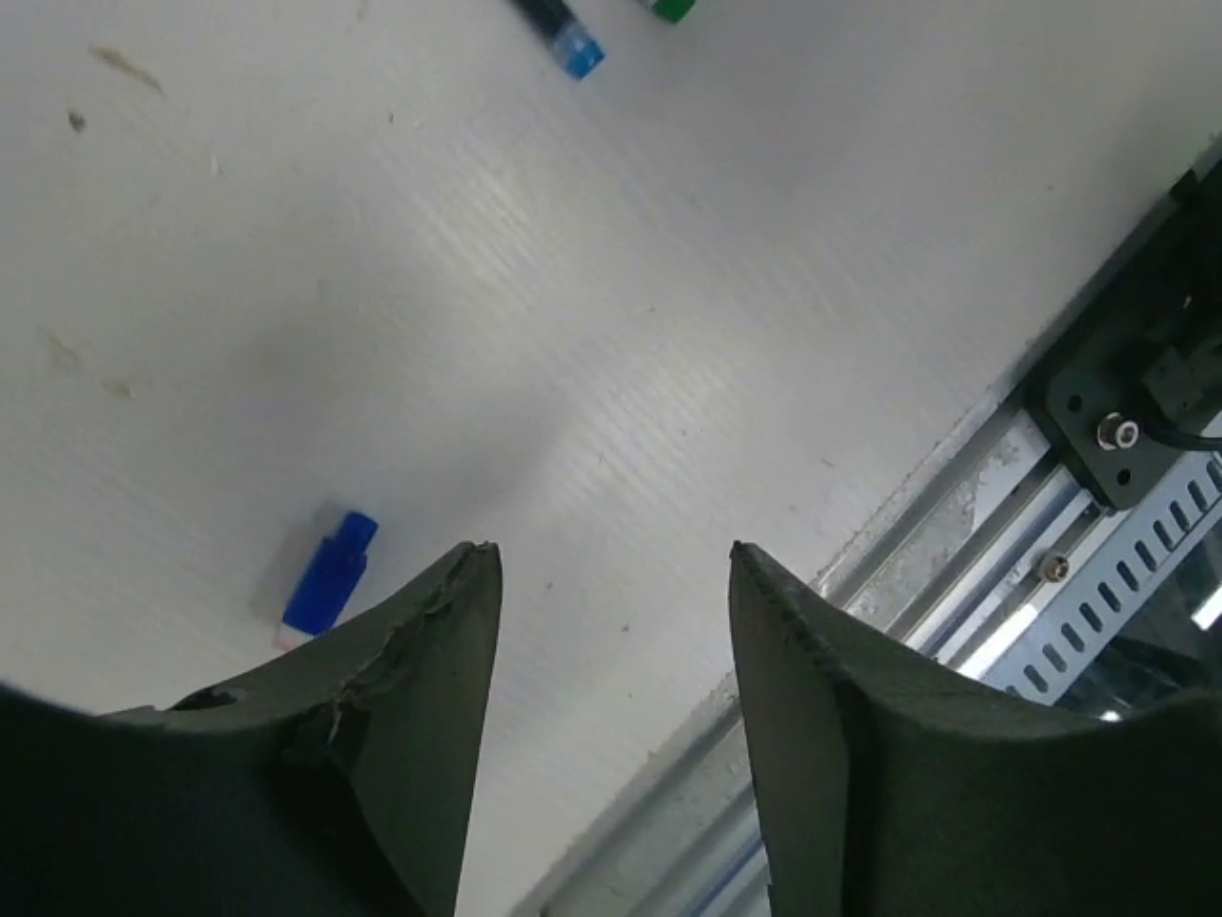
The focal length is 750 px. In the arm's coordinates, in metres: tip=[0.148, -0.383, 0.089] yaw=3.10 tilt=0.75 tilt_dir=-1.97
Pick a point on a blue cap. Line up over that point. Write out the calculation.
Blue cap: at (337, 568)
Spot straight below the gripper: (538, 485)
Offset right in the picture ≈ -0.055 m
Offset up in the picture ≈ -0.018 m
Picture right, in the arm's axes = (cos(yaw), sin(yaw)) = (cos(3.10), sin(3.10)) = (-0.999, 0.042)
Picture up, in the arm's axes = (-sin(yaw), cos(yaw)) = (-0.042, -0.999)
Move = offset right × picture right + offset up × picture up = -0.055 × (-0.999, 0.042) + (-0.018) × (-0.042, -0.999) = (0.056, 0.016) m
New position = tip + move = (0.148, -0.383) + (0.056, 0.016) = (0.204, -0.367) m
Distance to move = √(0.056² + 0.016²) = 0.058 m
Lined up before moving (within 0.02 m)? 0.058 ≥ 0.02, so no
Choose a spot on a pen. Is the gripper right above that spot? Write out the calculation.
Pen: at (579, 62)
Spot straight below the gripper: (538, 485)
Offset right in the picture ≈ 0.010 m
Offset up in the picture ≈ 0.111 m
Picture right, in the arm's axes = (cos(yaw), sin(yaw)) = (cos(3.10), sin(3.10)) = (-0.999, 0.042)
Picture up, in the arm's axes = (-sin(yaw), cos(yaw)) = (-0.042, -0.999)
Move = offset right × picture right + offset up × picture up = 0.010 × (-0.999, 0.042) + 0.111 × (-0.042, -0.999) = (-0.015, -0.110) m
New position = tip + move = (0.148, -0.383) + (-0.015, -0.110) = (0.133, -0.493) m
Distance to move = √((-0.015)² + (-0.110)²) = 0.111 m
Lined up (within 0.02 m)? 0.111 ≥ 0.02, so no
